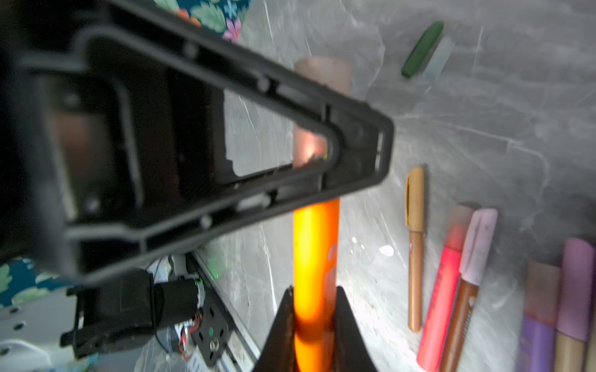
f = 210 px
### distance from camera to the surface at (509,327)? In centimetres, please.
15.5cm.

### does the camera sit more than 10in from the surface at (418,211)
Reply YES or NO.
NO.

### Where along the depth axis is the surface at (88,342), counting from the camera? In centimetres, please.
22.2cm.

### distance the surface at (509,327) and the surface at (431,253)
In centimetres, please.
6.6cm.

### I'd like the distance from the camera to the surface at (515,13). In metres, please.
0.189m.

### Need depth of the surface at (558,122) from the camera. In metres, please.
0.161m.

